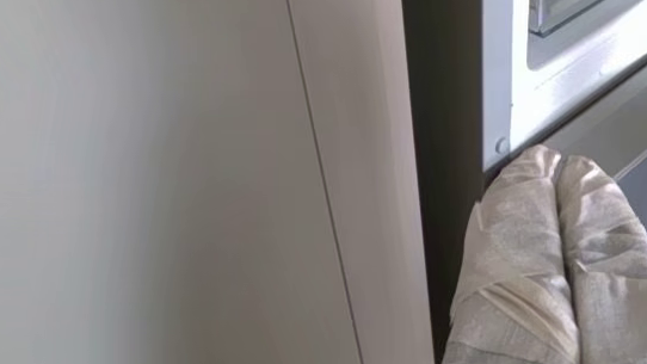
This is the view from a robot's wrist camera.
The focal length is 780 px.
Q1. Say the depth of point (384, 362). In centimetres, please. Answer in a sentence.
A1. Measured from the camera, point (384, 362) is 54.3 centimetres away.

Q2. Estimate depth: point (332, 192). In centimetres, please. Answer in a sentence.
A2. From the viewpoint of this photo, point (332, 192) is 42.1 centimetres away.

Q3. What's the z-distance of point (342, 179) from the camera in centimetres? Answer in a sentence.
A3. The distance from the camera to point (342, 179) is 42.0 centimetres.

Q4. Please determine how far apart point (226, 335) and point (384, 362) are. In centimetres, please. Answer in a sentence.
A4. The segment joining point (226, 335) and point (384, 362) has a length of 16.3 centimetres.

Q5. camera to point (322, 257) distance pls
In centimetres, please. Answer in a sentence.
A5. The range from the camera to point (322, 257) is 43.9 centimetres.

